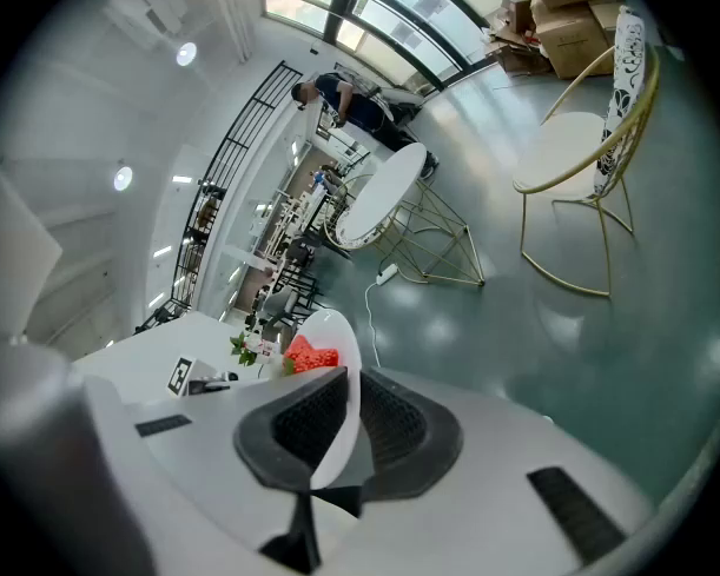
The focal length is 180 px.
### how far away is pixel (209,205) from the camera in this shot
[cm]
382.4 centimetres

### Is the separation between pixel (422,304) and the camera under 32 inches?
no

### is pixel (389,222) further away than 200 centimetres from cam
no

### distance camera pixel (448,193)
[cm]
127.4 centimetres

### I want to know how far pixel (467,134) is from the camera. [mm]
1357 millimetres

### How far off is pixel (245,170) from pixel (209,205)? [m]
1.525 metres

